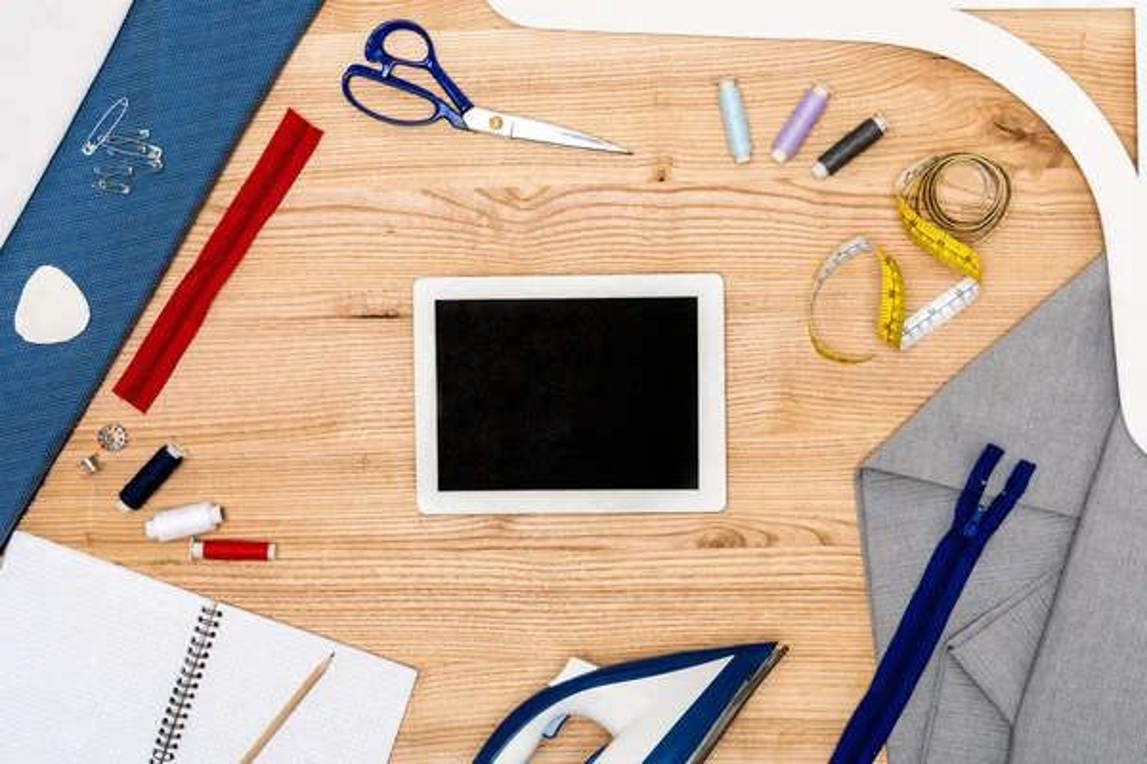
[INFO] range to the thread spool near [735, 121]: 119.4 cm
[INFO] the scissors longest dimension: 22.8 cm
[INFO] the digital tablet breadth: 24.0 cm
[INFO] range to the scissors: 120.5 cm
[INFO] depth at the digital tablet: 118.8 cm
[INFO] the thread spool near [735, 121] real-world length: 6.9 cm
